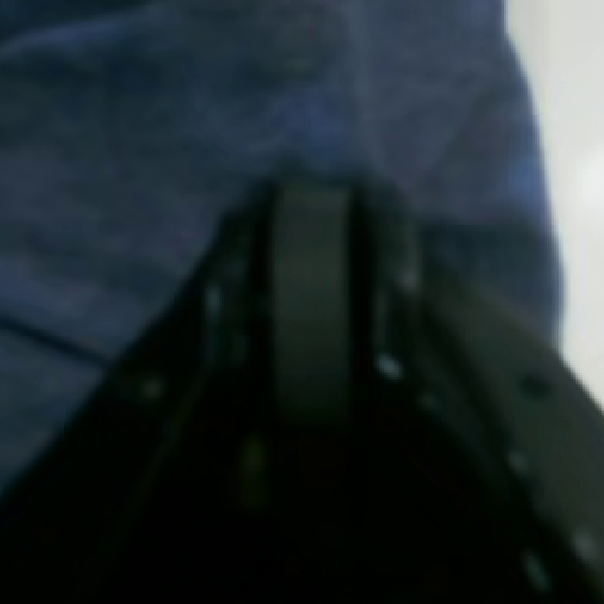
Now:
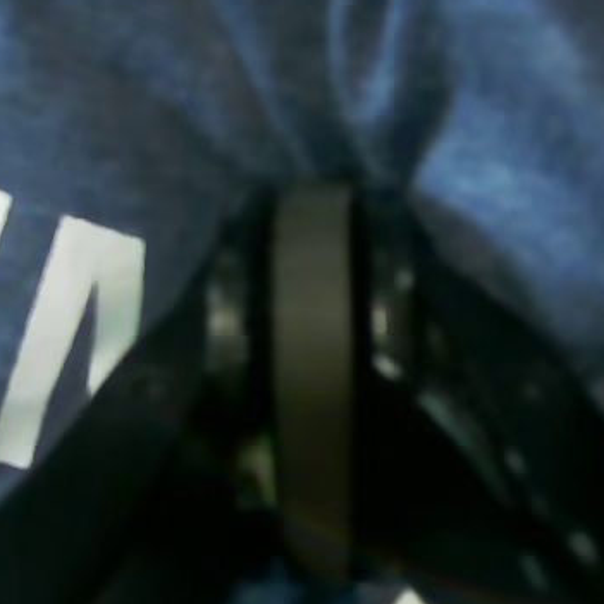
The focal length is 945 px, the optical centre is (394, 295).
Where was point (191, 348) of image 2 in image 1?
on the gripper
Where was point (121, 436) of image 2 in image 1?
on the gripper
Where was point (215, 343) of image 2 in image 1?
on the gripper
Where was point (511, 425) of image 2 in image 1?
on the gripper
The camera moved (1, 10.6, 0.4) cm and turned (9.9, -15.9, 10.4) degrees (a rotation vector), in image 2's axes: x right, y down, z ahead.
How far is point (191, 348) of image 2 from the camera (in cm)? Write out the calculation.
In image 1: it moves with the camera, so can't triangulate
Depth by eye ≈ 8.5 cm
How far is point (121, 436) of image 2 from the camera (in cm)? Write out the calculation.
In image 1: it moves with the camera, so can't triangulate
Depth by eye ≈ 7.5 cm
